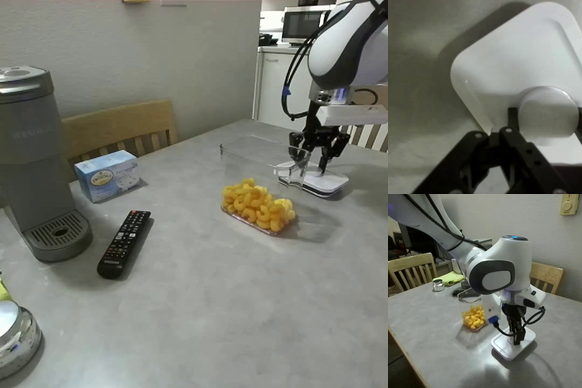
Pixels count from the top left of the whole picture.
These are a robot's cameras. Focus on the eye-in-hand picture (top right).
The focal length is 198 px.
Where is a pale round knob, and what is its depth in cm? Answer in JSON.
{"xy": [548, 115], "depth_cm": 15.9}
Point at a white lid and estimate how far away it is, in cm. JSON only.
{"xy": [514, 62], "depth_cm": 15.2}
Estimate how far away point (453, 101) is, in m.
0.196
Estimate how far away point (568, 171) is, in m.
0.092
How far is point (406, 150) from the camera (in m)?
0.216
